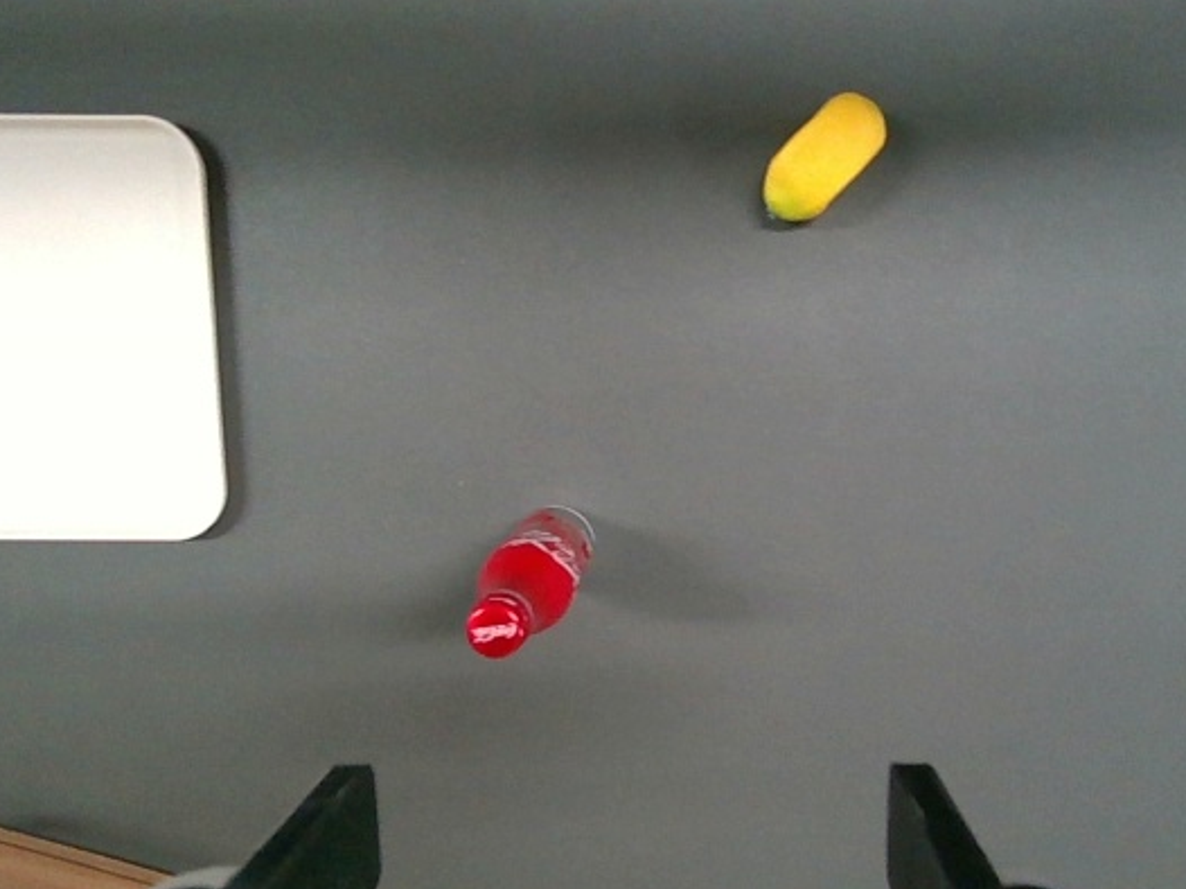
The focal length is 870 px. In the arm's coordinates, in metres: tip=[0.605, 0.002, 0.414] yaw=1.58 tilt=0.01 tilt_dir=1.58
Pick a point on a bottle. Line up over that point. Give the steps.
Bottle: pixel (528, 581)
Spot straight below the gripper: (659, 480)
Error right in the image: about -0.065 m
Error up in the image: about -0.033 m
Image right, in the arm's axes = (cos(yaw), sin(yaw)) = (cos(1.58), sin(1.58)) = (-0.009, 1.000)
Image up, in the arm's axes = (-sin(yaw), cos(yaw)) = (-1.000, -0.009)
Move = error right * image right + error up * image up = -0.065 * (-0.009, 1.000) + (-0.033) * (-1.000, -0.009) = (0.034, -0.065) m
New position = tip + move = (0.605, 0.002) + (0.034, -0.065) = (0.639, -0.063) m
Distance to move = sqrt(0.034^2 + (-0.065)^2) = 0.073 m
Lined up to begin with (within 0.02 m)? 0.073 >= 0.02, so no
